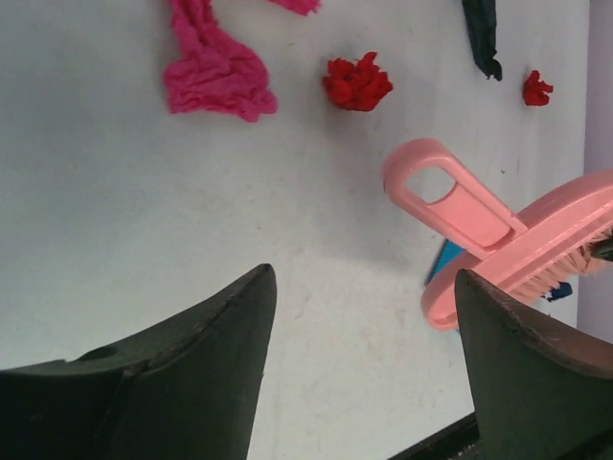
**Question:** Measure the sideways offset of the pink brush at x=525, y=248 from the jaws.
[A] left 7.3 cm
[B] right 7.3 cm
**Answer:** B

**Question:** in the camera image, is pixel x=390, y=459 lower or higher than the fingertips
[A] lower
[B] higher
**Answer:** A

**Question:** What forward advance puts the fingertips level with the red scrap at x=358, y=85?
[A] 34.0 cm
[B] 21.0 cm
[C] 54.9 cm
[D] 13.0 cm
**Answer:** D

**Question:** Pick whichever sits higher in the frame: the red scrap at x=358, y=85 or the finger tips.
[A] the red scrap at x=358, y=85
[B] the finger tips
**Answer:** A

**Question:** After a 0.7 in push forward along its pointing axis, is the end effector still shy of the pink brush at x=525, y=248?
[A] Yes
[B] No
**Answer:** A

